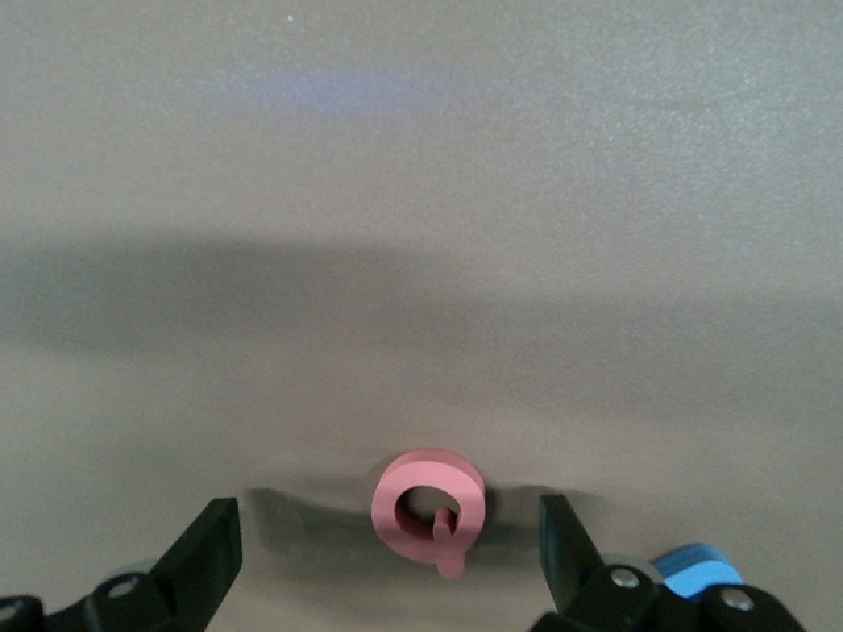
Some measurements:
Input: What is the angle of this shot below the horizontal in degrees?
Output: roughly 77 degrees
